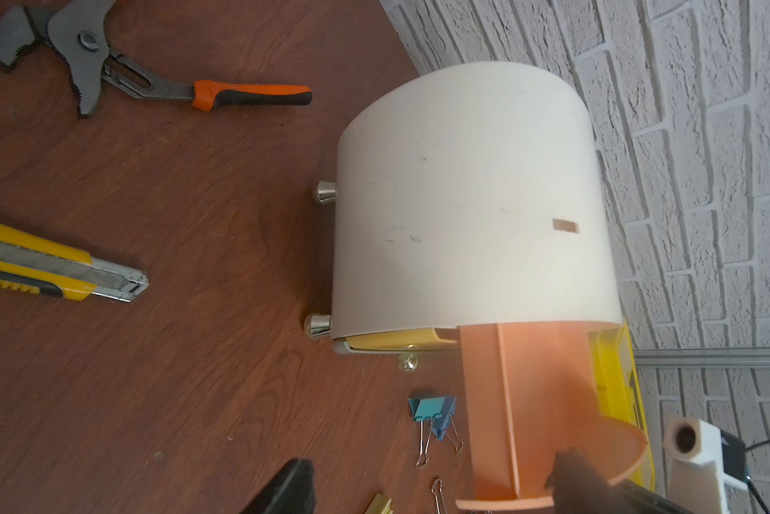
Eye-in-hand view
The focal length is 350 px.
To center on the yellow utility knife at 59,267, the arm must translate left.
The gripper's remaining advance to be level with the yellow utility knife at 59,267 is 115 mm.
